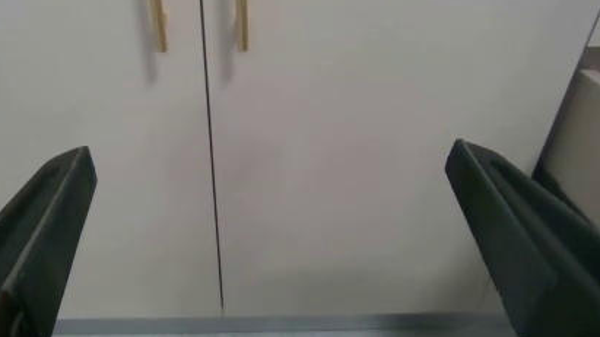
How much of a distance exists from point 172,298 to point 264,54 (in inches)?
15.57

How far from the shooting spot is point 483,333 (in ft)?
2.78

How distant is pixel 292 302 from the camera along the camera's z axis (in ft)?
2.39

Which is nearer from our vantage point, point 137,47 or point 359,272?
point 137,47

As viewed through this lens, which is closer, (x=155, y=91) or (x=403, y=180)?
(x=155, y=91)

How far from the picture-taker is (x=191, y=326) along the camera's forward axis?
78.9 centimetres

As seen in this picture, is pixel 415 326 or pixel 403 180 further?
pixel 415 326

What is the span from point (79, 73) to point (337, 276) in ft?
1.47

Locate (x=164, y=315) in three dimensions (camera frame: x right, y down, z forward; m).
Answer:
(-0.209, 0.227, 0.709)

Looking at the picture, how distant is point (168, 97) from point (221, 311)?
1.207 feet

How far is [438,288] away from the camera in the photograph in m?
0.75

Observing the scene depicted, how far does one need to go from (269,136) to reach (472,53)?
0.23 m

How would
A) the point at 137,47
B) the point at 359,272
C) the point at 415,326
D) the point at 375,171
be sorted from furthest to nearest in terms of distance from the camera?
the point at 415,326, the point at 359,272, the point at 375,171, the point at 137,47

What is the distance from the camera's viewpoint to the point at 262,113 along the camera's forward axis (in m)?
0.53

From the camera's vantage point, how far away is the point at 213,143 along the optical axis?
1.786 ft

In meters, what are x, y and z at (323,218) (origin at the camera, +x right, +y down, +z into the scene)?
(0.028, 0.065, 0.635)

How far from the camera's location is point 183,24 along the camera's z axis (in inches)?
18.08

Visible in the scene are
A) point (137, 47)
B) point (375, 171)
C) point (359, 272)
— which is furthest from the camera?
point (359, 272)

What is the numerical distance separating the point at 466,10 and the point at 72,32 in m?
0.39

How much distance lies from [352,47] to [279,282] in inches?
14.12

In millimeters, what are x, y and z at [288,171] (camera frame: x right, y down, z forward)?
(-16, 3, 584)

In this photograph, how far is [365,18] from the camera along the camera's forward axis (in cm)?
48.7

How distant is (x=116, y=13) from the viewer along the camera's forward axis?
44.3cm
